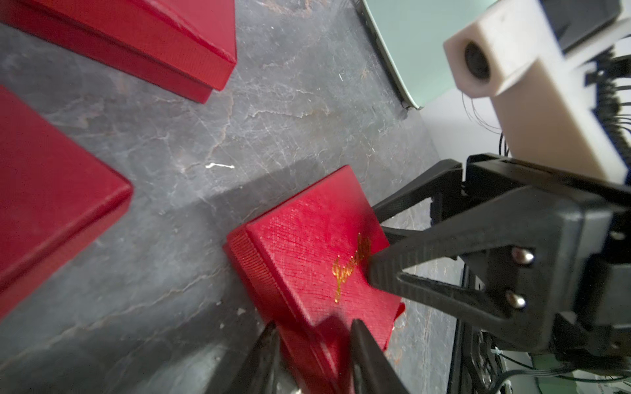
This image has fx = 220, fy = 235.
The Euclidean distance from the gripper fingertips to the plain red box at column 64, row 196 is 88 millimeters.
